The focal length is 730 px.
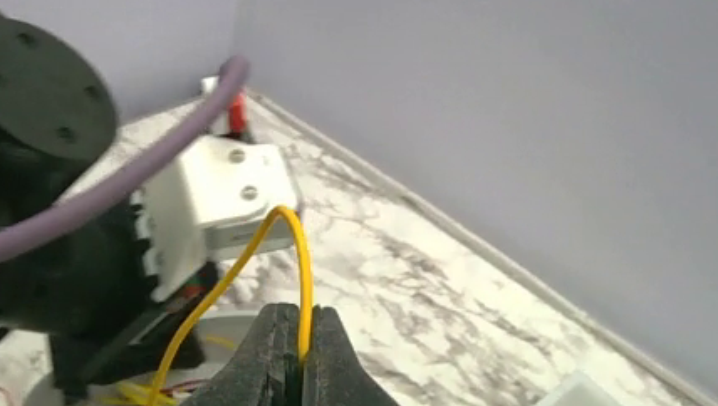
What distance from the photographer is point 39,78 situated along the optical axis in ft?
0.775

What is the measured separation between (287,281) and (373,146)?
28.5cm

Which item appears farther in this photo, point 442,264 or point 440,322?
point 442,264

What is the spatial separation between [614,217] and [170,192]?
25.33 inches

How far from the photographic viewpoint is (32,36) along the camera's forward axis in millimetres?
243

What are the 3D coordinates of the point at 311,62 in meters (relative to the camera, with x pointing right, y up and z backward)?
(-0.068, 0.194, -1.018)

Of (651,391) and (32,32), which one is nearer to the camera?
(32,32)

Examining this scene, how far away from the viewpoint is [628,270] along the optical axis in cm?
84.0

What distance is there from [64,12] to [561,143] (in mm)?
587

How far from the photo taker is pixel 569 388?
0.670 meters

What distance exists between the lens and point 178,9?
97.0cm

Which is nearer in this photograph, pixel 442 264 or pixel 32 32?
pixel 32 32

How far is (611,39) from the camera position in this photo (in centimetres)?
75.9

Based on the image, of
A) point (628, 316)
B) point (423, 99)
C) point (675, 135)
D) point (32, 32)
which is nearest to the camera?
point (32, 32)

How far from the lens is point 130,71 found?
961mm

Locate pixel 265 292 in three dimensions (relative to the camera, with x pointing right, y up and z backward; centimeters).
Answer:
(-10.0, -9.6, -76.8)

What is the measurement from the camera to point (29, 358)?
631 mm

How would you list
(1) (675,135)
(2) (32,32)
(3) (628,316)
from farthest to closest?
(3) (628,316), (1) (675,135), (2) (32,32)

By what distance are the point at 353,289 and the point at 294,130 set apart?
1.011 ft

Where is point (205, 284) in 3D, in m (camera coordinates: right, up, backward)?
(-0.068, -0.036, -0.318)

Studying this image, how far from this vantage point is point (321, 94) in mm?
1028

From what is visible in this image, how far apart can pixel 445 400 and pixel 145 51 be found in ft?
1.946

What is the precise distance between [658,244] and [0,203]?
729 mm
